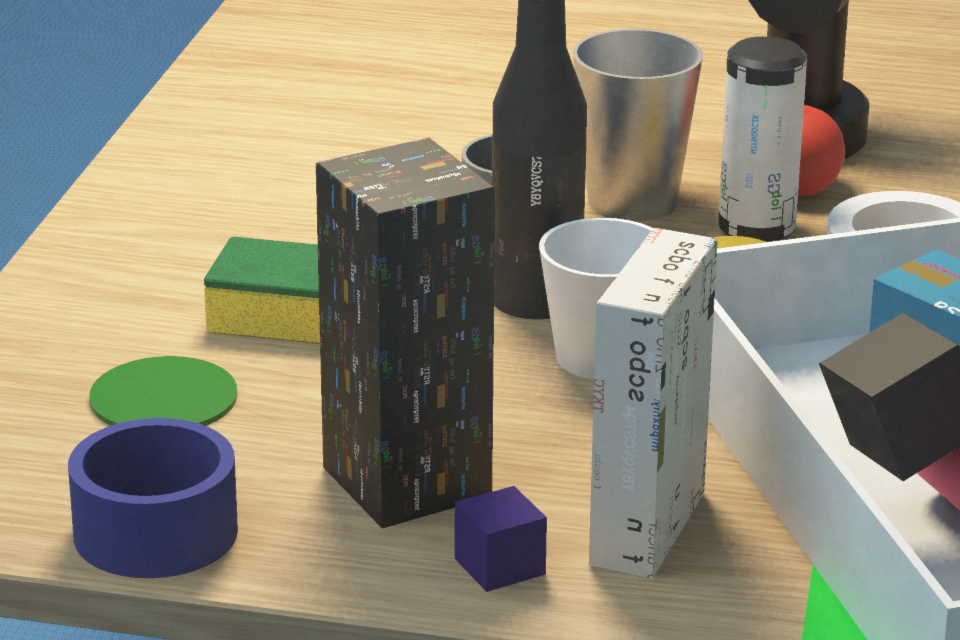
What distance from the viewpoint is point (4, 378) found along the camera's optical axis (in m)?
1.678

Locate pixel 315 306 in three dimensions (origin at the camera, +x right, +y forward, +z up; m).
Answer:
(-0.103, 1.705, 0.008)

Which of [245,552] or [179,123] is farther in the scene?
[179,123]

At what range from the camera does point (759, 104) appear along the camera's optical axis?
1.796 meters

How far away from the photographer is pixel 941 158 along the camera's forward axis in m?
1.974

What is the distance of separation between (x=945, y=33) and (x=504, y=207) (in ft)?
1.998

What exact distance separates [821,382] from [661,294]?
0.276m

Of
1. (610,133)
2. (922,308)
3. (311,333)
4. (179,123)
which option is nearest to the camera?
(922,308)

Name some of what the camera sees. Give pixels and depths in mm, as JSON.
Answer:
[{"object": "sponge", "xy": [264, 290], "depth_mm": 1707}, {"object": "can", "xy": [762, 138], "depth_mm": 1807}]

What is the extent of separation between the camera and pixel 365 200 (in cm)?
144.9

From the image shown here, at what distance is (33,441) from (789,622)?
46.9 cm

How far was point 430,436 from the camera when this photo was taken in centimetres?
151.6

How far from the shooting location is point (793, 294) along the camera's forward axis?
169.8 centimetres

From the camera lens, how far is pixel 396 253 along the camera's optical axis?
4.760ft

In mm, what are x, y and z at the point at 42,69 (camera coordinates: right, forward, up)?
(-616, 3816, 353)

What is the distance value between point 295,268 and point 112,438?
0.787ft

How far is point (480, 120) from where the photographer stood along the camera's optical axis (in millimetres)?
2029

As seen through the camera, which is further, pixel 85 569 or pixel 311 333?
pixel 311 333
